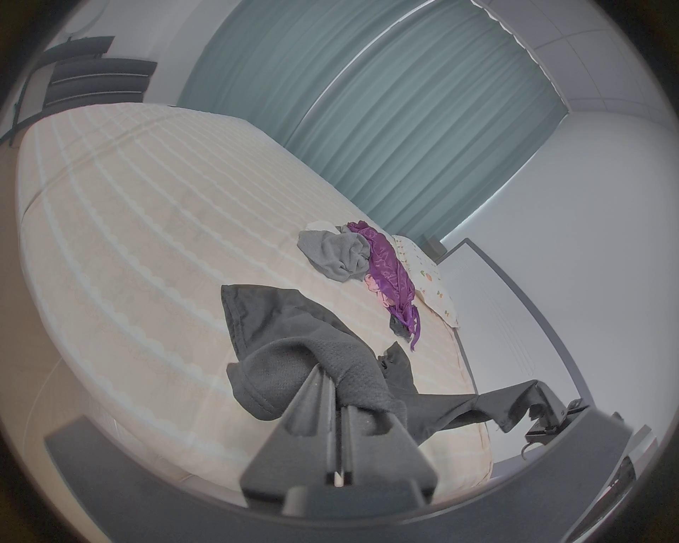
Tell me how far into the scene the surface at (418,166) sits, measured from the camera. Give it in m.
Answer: 1.36 meters
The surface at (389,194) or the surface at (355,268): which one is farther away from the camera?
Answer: The surface at (389,194)
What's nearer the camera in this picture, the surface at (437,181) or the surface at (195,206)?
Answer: The surface at (195,206)
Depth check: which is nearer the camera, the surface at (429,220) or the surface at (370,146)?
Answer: The surface at (370,146)
